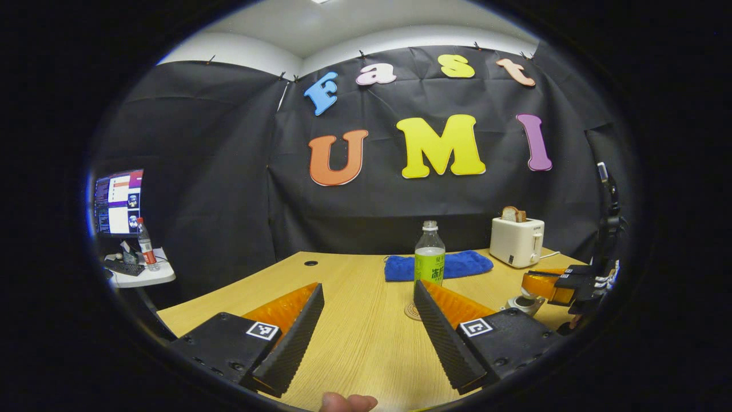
[request] Based on this photo, what's the distance between the white toaster at [516, 241] and the blue towel at [457, 264]? A rough figure will do. Use a full sentence.
[reply] Measured point to point, the white toaster at [516, 241] and the blue towel at [457, 264] are 8 inches apart.
[request] In this picture, how far from the camera is the blue towel at [457, 264]? A rough figure will do. Use a full sentence.
[reply] The camera sees the blue towel at [457, 264] at a depth of 19 inches.
[request] Determine whether the white toaster at [516, 241] is positioned at a distance of less than 30 inches from the camera. True or false?
[reply] true
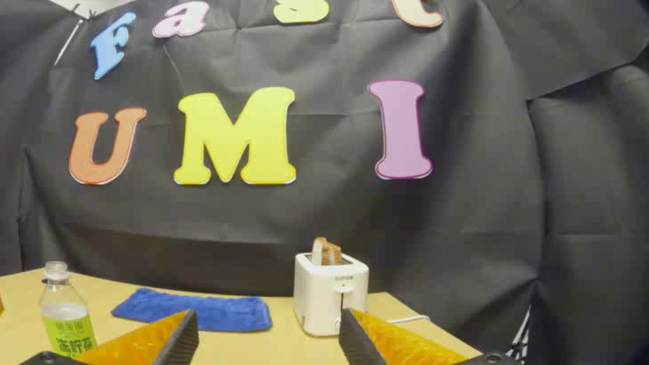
[request] Based on this photo, what's the distance between the point at [134, 111] and the point at [250, 82]? A rough figure will do. Use a full sentence.
[reply] Measured point to point, the point at [134, 111] and the point at [250, 82] are 17 inches apart.
[request] In this picture, how far from the camera is the point at [126, 242]? A rough figure will do. Use a full sentence.
[reply] The camera sees the point at [126, 242] at a depth of 27 inches.
[request] Determine whether the point at [78, 345] is positioned at a distance of less than 4 inches from the camera. True or false?
[reply] false
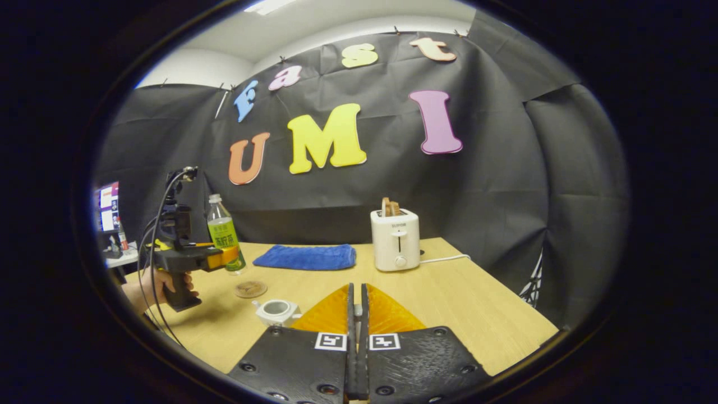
[request] Based on this photo, what's the distance between the wooden table at [460, 314] and the point at [358, 120]? A rough figure will do. Use a full sentence.
[reply] Measured point to point, the wooden table at [460, 314] and the point at [358, 120] are 31 inches apart.
[request] In this picture, how far from the camera is the blue cloth at [305, 257]? A rough figure will do. Use a full sentence.
[reply] The camera sees the blue cloth at [305, 257] at a depth of 22 inches.
[request] Determine whether the bottle at [223, 233] is positioned at a distance of less than 8 inches from the camera. True or false?
[reply] false
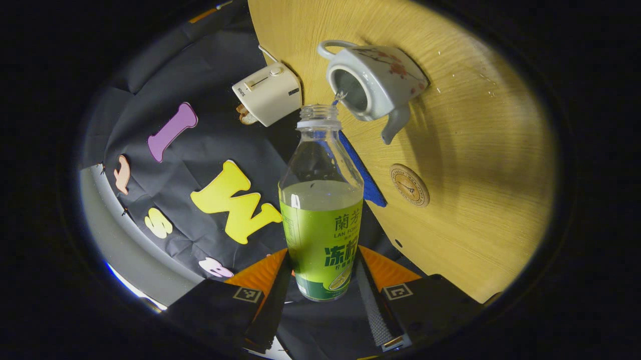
[request] Based on this photo, what's the distance between the point at [398, 150] and the round wooden coaster at [409, 185]? A rough figure will do. Use a full sentence.
[reply] Measured point to point, the point at [398, 150] and the round wooden coaster at [409, 185] are 3 inches apart.
[request] In this picture, how far from the camera is the round wooden coaster at [409, 185]? A rough figure will do. Use a full sentence.
[reply] The camera sees the round wooden coaster at [409, 185] at a depth of 10 inches.
[request] Determine whether the point at [325, 165] is positioned at a distance of less than 2 inches from the camera. True or false?
[reply] false
